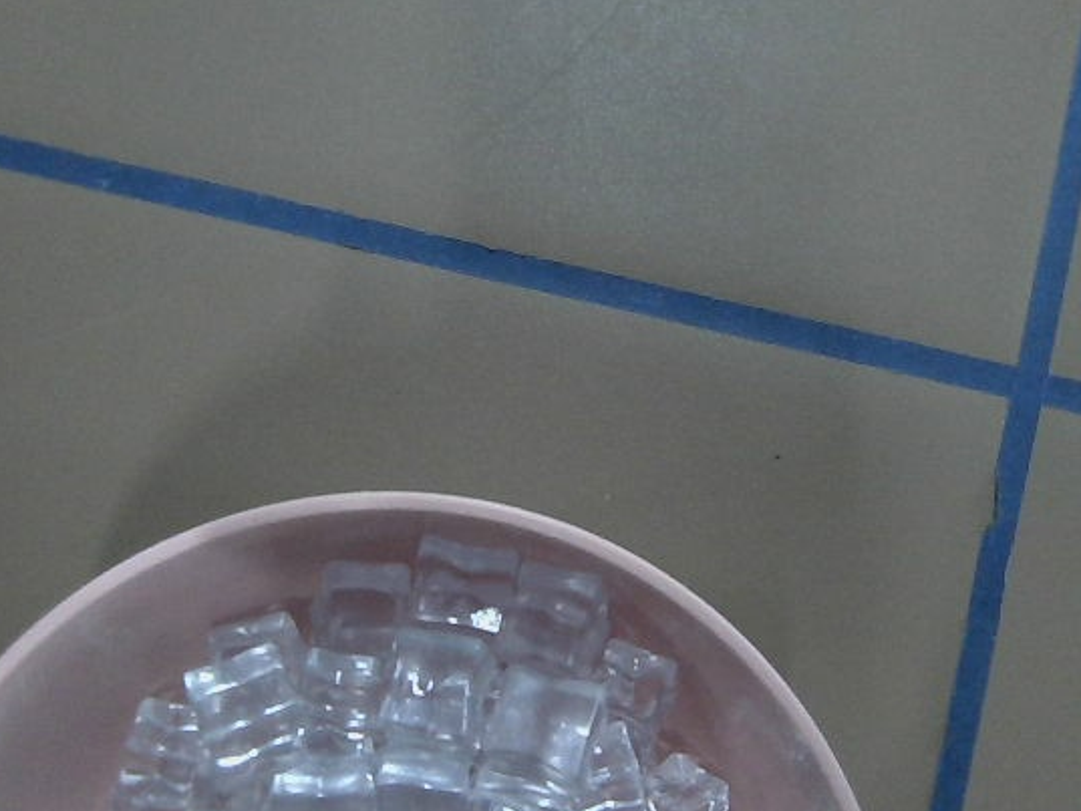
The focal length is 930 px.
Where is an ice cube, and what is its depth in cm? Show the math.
Pixel: (464, 580)
Edge pixels: (414, 576), (514, 593)
Size in the image = sqrt((514 - 414)**2 + (593 - 576)**2) = 101 px
Actual size ~ 2.4 cm
Distance from the camera = focal length * actual size / size in the image = 930 * 2.4 / 101 = 22.1 cm
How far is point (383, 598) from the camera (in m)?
0.230
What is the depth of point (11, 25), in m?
0.287
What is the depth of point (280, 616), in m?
0.240
